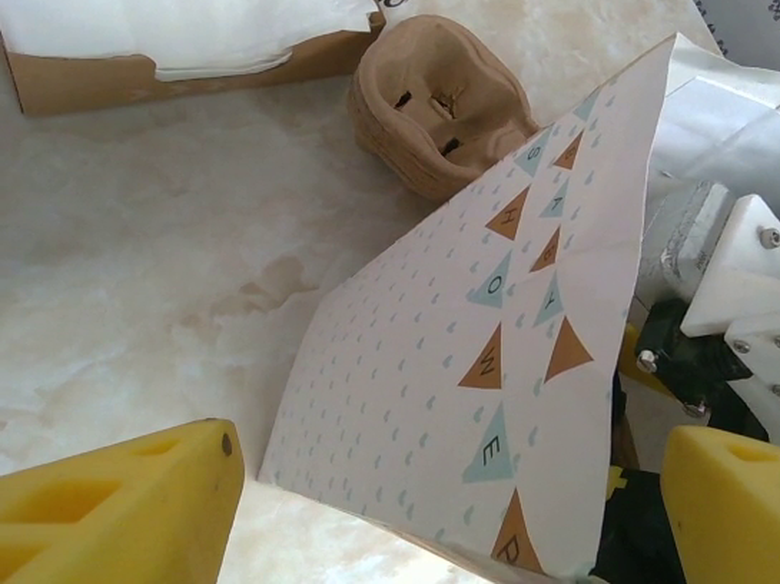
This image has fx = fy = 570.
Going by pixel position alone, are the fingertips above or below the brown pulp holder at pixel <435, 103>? Below
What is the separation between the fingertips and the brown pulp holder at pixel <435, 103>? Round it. About 33 cm
